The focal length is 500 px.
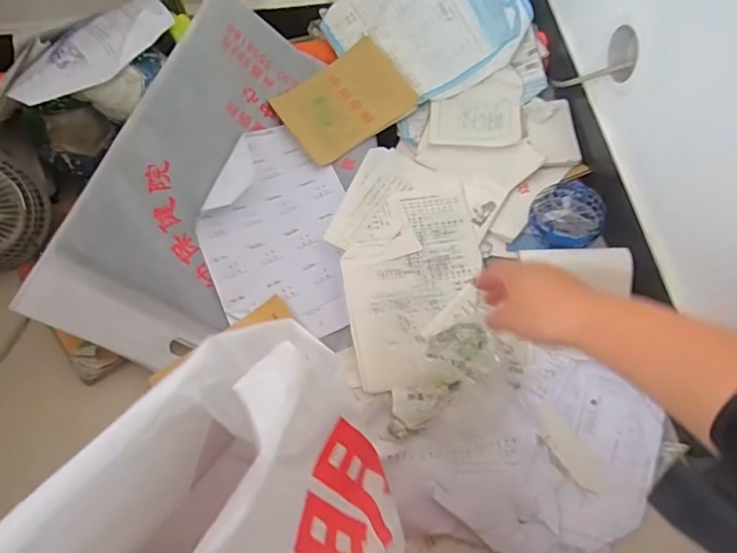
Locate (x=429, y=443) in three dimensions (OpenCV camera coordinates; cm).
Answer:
(6.8, 18.5, 55.4)

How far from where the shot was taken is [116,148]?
581mm

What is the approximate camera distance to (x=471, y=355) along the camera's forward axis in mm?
552

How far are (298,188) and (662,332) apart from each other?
519 millimetres

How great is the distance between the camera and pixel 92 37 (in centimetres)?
61.2

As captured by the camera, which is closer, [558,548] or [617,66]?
[558,548]

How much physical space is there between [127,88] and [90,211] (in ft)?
0.52

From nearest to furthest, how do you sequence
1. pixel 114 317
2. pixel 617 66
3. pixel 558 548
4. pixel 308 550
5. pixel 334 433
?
pixel 308 550 → pixel 334 433 → pixel 558 548 → pixel 114 317 → pixel 617 66

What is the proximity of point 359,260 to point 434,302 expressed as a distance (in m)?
0.11

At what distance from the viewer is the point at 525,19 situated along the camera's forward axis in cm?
76.9

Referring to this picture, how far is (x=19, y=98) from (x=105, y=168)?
10.8 cm

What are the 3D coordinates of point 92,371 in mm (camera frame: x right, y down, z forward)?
(-332, 114, 602)

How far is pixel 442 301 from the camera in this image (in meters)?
0.64

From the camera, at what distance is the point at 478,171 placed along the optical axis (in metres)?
0.72

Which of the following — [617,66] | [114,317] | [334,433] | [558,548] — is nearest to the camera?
[334,433]

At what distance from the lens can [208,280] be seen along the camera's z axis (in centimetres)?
64.1

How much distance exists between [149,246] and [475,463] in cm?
45.8

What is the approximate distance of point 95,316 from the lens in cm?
57.8

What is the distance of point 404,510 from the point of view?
52.5 cm

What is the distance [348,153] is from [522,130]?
26.2 centimetres

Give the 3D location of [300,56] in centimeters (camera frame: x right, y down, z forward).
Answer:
(-10.2, -33.0, 75.1)

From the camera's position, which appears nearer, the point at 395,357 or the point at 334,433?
the point at 334,433

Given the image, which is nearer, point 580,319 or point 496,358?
point 580,319
